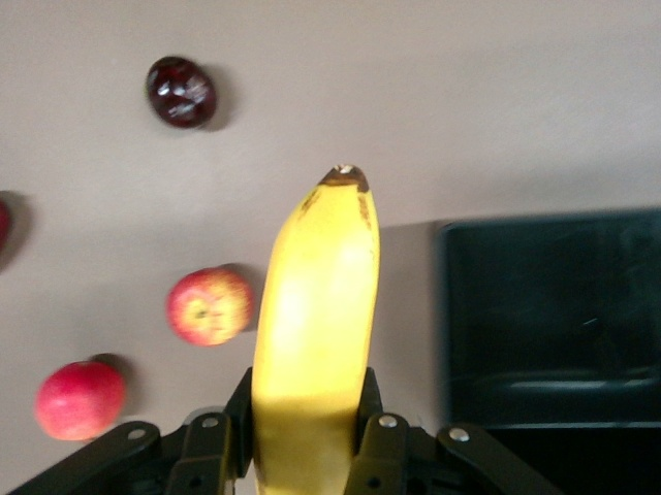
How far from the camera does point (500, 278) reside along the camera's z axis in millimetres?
387

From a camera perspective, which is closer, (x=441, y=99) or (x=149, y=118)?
(x=441, y=99)

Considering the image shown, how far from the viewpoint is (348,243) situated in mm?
124

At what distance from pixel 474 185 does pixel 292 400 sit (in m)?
0.306

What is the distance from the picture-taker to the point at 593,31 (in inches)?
13.36

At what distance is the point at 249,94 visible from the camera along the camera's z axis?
1.239 feet

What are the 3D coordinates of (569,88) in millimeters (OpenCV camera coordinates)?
(207, -144, 349)

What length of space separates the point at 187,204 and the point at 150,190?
4.1 centimetres

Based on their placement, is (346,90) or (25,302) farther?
(25,302)

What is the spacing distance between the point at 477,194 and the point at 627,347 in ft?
0.696

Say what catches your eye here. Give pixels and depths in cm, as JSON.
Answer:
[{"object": "apple", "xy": [210, 305], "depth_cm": 35.5}]

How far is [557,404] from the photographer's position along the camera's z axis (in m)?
0.406

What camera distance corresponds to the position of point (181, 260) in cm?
41.6

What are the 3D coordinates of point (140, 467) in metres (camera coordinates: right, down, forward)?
(-0.050, 0.056, 0.104)

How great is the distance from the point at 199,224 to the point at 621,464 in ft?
1.520

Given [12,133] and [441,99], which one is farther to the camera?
[12,133]

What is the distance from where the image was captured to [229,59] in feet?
1.225

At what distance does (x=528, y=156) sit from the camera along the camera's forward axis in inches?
14.29
